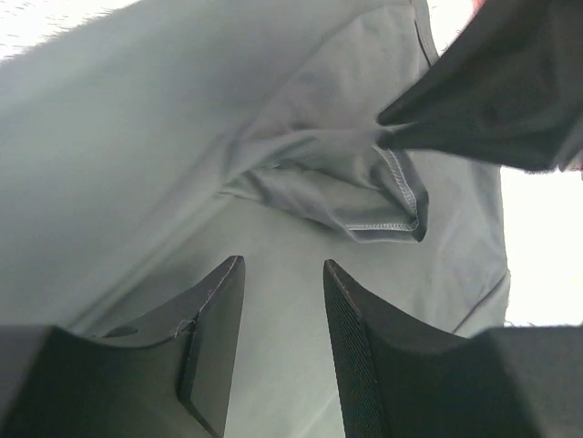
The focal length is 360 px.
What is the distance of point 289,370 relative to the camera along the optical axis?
0.695ft

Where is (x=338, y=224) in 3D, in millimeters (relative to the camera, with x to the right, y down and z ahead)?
(32, 2, 213)

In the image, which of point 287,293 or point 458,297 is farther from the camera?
point 458,297

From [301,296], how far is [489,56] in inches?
5.89

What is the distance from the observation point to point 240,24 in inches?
7.34

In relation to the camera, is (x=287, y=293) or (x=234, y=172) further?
(x=287, y=293)

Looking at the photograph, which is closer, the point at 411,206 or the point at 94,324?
the point at 94,324

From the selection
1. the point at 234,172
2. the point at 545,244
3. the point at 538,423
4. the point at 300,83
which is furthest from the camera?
the point at 545,244

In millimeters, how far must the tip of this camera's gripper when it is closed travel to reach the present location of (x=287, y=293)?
64

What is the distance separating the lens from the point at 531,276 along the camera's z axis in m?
0.357

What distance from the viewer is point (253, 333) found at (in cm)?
19.9

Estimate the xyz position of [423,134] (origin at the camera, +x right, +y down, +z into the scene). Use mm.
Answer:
(61, -38, 156)

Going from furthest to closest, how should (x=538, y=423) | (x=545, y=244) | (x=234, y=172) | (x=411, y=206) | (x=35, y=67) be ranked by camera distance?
(x=545, y=244)
(x=411, y=206)
(x=234, y=172)
(x=35, y=67)
(x=538, y=423)

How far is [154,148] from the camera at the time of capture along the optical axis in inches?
6.61

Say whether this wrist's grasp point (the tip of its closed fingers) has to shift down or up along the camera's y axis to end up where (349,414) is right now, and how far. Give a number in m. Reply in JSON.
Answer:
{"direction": "down", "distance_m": 0.029}

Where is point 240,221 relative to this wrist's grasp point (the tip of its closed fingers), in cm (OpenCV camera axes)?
(-2.2, -1.9, 4.2)

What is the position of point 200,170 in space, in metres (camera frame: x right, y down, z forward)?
(-0.042, -0.026, 0.179)

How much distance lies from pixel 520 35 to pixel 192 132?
0.137m

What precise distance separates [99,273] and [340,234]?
137 millimetres

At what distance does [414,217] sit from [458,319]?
11.9cm

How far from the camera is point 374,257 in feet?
0.799

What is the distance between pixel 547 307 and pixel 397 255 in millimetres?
244

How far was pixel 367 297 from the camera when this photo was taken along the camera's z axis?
0.324ft

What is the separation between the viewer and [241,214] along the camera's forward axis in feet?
0.630

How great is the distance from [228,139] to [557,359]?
173 millimetres

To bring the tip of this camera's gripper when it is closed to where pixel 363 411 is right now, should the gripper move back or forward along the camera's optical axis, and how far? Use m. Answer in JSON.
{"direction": "back", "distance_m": 0.079}

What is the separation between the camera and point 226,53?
0.602ft
